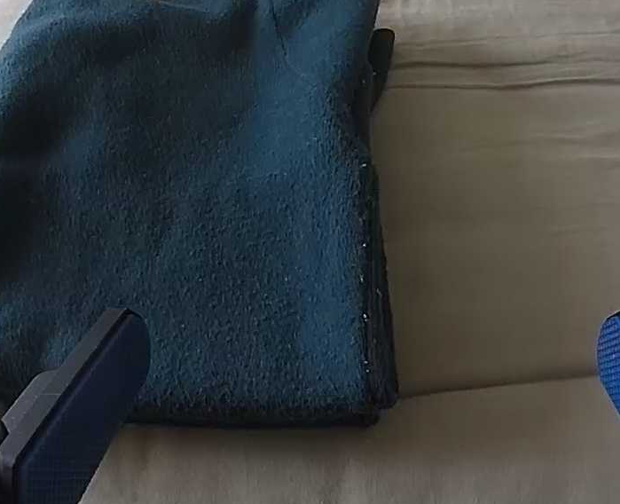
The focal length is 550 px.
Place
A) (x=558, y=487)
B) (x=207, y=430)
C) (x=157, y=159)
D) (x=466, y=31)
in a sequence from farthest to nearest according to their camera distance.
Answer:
(x=466, y=31) → (x=157, y=159) → (x=207, y=430) → (x=558, y=487)

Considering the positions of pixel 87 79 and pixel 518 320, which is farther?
pixel 87 79

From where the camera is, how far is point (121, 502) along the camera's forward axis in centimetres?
19.6

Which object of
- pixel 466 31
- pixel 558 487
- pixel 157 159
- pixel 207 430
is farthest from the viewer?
pixel 466 31

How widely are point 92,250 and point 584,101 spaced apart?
25.8 centimetres

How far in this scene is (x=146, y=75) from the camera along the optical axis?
27.2 cm

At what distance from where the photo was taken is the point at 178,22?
29.0 cm

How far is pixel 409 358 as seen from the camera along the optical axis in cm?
21.3

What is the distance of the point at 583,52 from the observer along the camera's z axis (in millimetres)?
277

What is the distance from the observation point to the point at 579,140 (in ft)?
0.811

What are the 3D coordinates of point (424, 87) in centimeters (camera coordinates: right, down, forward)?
(6.2, -8.8, 28.2)

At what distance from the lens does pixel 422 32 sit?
305mm

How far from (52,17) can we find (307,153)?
0.194 metres

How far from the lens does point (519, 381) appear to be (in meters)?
0.199

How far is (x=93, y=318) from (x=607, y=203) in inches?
9.17

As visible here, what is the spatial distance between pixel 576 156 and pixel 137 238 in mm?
210

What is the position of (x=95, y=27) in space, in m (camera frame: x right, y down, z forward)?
(-0.126, -0.122, 0.278)

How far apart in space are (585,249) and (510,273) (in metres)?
0.037

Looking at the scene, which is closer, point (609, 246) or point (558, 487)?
point (558, 487)

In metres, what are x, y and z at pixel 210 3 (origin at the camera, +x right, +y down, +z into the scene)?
(-0.065, -0.150, 0.310)

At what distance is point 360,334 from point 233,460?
72mm

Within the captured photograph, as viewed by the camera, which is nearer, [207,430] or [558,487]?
[558,487]

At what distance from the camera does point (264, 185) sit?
0.769 ft
